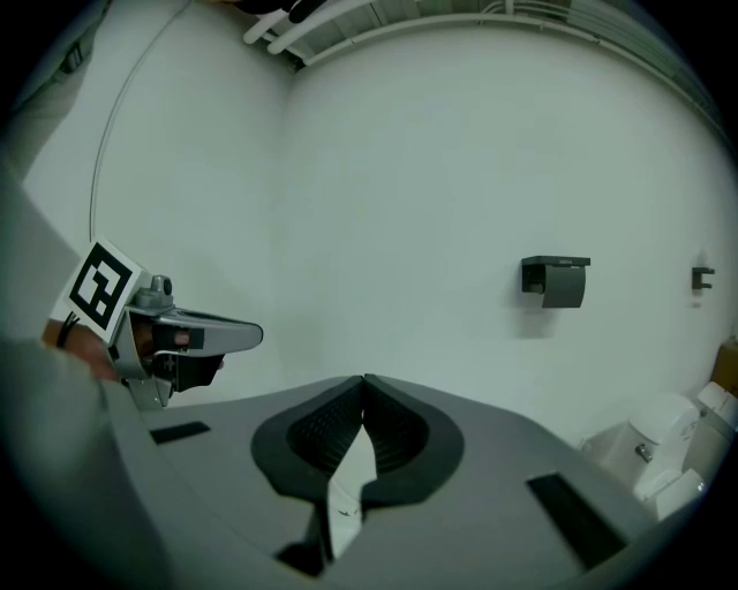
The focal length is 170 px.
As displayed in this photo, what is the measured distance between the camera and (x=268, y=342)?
2.591 ft

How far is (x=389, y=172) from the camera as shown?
1.801 feet

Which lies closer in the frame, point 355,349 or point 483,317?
point 483,317

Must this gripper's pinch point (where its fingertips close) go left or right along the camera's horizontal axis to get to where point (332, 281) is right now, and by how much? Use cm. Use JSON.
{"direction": "left", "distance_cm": 13.4}

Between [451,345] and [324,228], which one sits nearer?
[451,345]

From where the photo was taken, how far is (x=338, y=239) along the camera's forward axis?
649 mm

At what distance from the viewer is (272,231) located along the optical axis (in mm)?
804

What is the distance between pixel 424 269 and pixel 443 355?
0.943 feet

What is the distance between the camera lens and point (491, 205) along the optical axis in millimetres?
432

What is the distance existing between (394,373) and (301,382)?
1.662 ft

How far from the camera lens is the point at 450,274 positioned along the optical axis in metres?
0.502

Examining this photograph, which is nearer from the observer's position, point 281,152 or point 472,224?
point 472,224

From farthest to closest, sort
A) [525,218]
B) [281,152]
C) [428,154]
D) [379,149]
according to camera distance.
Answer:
[281,152]
[379,149]
[428,154]
[525,218]

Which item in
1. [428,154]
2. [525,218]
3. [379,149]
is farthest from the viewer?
[379,149]

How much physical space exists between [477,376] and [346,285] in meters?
0.557

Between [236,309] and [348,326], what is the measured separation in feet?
1.632

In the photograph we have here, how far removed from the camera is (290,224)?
75.1cm

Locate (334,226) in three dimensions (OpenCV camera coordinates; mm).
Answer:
(-132, -254, 651)

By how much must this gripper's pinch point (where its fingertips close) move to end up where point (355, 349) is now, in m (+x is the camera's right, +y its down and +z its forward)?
(-0.044, 0.173, 0.545)

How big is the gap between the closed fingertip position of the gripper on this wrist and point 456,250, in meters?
0.501

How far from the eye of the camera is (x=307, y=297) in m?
0.730

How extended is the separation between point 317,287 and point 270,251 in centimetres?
36.8

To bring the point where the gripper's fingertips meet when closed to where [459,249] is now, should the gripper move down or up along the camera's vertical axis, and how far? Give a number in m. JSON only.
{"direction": "up", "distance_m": 0.180}

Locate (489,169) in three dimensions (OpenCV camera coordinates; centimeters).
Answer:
(38.2, -38.4, 41.8)

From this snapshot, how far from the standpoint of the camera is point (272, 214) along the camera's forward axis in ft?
2.628

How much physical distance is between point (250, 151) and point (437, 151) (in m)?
0.871

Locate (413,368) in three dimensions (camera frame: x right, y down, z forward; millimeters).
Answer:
(154, 267, 565)
